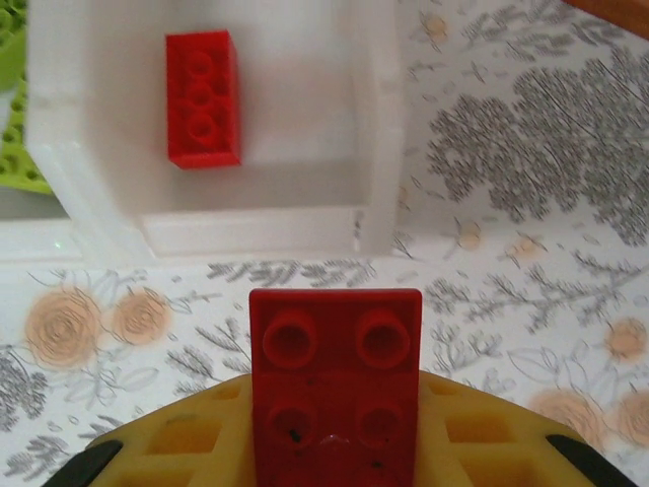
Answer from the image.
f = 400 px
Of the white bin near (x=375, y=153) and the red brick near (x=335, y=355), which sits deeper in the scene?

white bin

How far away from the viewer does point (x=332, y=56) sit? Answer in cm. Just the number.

22

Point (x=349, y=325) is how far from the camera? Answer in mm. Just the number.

70

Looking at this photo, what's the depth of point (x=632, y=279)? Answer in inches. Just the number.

8

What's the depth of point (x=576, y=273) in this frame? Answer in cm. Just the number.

20

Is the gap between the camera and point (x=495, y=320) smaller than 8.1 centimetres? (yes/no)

no

